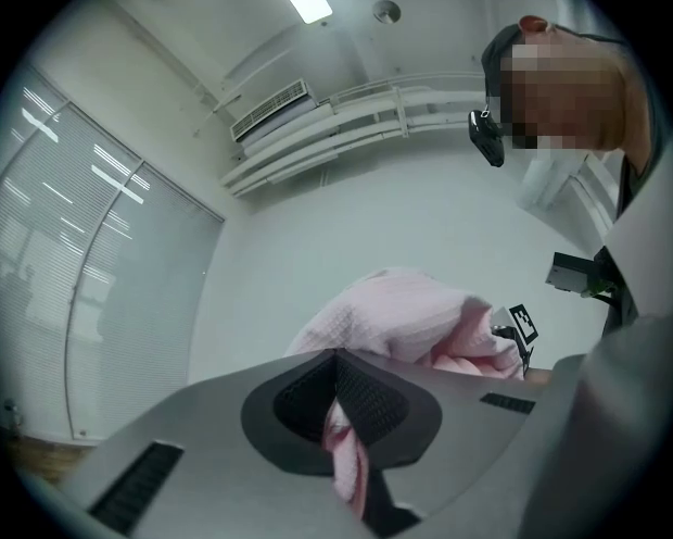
Prompt: The spot at <193, 335>: less than 2900 mm from camera? Return JSON.
Response: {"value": true}

Prompt: how far between the spot at <193, 335> and the spot at <203, 314>
Report lengths in millimeters. Return JSON.
Response: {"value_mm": 220}

Prompt: What's farther from the viewpoint: the spot at <420, 251> or the spot at <351, 251>? Return JSON.
Response: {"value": "spot at <351, 251>"}

